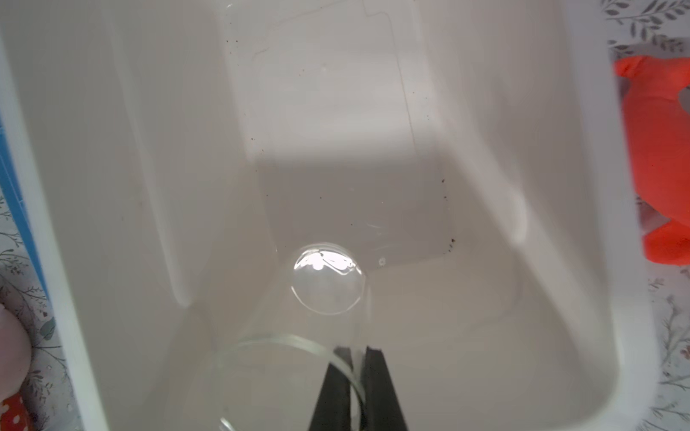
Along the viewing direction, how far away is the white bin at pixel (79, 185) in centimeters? about 14.1 cm
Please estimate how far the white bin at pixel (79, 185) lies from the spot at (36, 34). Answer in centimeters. about 6.6 cm
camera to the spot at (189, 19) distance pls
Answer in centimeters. about 23.5 cm
